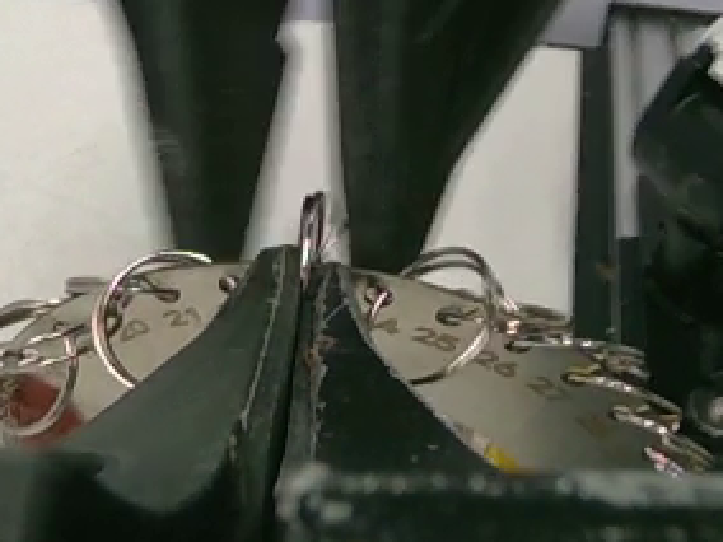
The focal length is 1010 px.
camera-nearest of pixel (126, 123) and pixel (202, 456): pixel (202, 456)
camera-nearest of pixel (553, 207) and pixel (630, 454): pixel (630, 454)
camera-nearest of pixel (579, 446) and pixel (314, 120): pixel (579, 446)
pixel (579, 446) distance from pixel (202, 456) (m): 0.097
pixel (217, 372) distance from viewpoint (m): 0.099
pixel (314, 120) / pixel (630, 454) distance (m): 0.537
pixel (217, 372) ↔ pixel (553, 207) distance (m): 0.548
